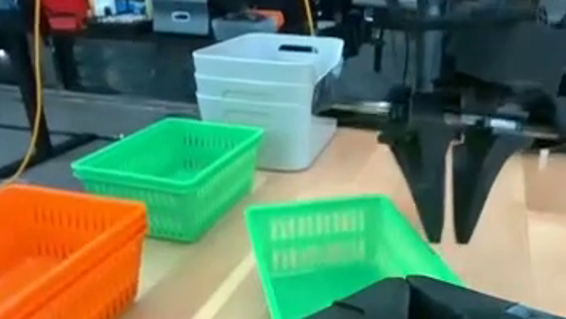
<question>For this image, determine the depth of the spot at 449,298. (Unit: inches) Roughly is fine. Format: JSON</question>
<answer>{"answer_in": 3}</answer>
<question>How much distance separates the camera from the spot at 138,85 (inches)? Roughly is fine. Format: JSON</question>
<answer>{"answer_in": 147}</answer>
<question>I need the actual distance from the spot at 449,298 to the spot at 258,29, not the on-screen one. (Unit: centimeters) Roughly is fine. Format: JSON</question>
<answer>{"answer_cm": 207}</answer>
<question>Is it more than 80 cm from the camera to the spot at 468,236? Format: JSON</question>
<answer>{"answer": false}</answer>
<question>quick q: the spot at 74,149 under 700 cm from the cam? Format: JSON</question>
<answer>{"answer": true}</answer>
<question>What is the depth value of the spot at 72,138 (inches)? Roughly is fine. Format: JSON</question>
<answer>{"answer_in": 124}</answer>
